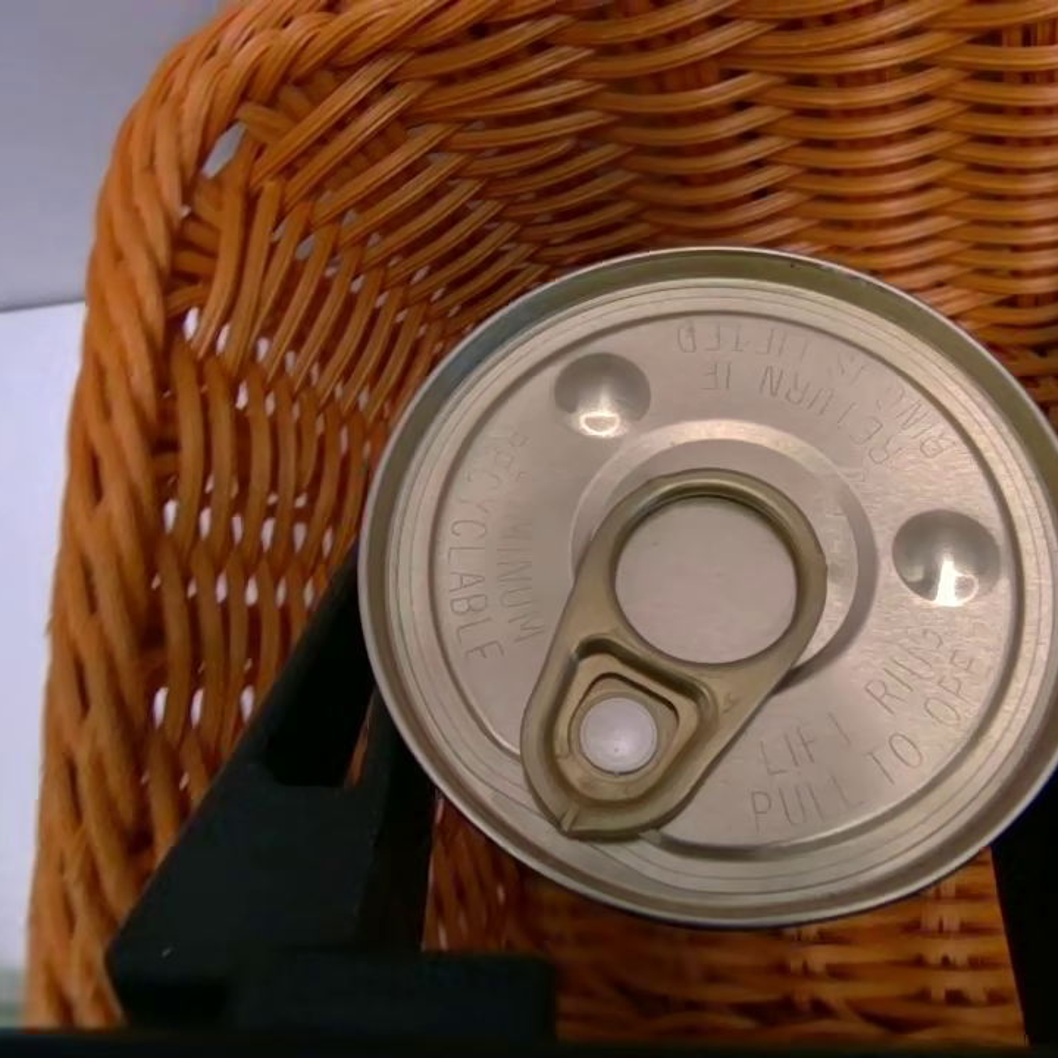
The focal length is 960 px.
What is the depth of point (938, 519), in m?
0.086
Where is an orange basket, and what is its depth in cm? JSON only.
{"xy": [390, 156], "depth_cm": 14.3}
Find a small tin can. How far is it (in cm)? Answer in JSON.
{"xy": [729, 553], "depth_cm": 8.5}
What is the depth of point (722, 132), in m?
0.138
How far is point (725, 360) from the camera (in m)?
0.091
